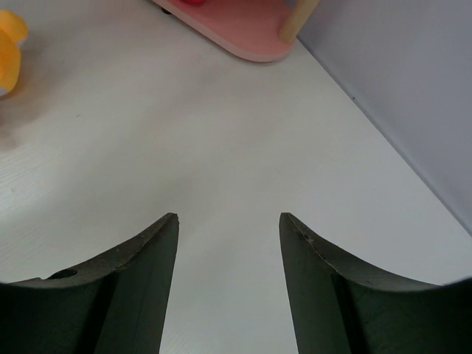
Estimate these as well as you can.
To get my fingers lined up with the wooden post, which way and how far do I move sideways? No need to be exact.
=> 4 inches to the right
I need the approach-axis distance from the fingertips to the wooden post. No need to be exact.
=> approximately 17 inches
